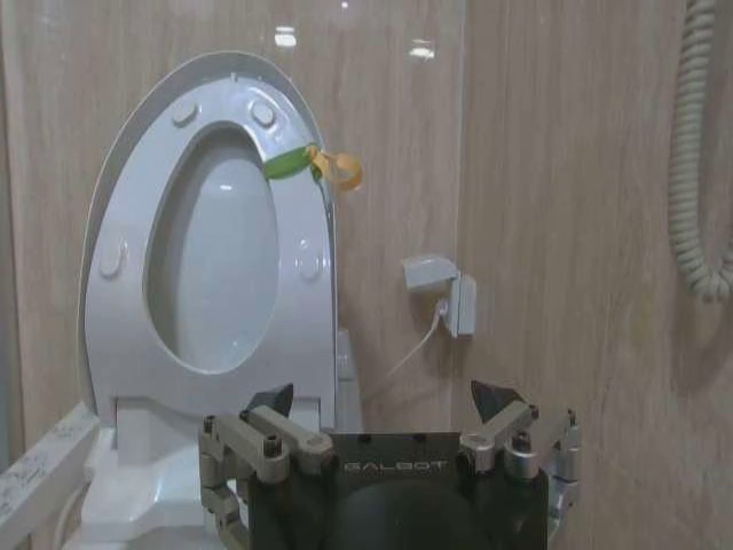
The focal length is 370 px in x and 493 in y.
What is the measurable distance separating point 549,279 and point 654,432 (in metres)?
0.221

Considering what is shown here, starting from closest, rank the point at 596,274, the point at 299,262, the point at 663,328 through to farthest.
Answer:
the point at 663,328, the point at 596,274, the point at 299,262

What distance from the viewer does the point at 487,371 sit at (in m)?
0.780

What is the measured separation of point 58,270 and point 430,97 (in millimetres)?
988

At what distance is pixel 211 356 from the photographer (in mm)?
638

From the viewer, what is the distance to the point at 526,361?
61.3 centimetres

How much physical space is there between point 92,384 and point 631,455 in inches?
29.34

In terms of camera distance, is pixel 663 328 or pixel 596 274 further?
pixel 596 274

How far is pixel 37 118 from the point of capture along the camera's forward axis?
889mm

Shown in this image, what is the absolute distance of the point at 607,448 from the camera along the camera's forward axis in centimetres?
41.9

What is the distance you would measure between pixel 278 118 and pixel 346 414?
0.408m

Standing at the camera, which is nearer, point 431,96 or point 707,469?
point 707,469

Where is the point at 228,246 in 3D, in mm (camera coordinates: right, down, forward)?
(-249, -43, 652)

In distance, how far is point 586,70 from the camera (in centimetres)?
46.5

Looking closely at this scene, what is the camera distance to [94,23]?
2.874ft

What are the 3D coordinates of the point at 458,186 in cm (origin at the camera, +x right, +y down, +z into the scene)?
(23.5, -18.6, 98.5)

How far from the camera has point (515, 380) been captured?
64.7cm

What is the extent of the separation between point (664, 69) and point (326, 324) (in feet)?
1.518

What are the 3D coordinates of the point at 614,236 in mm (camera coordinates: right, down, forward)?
(274, -36, 414)

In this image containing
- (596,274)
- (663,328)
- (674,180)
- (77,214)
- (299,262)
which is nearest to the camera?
(674,180)

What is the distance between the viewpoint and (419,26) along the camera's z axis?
3.088ft

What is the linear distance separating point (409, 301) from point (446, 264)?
16.2cm
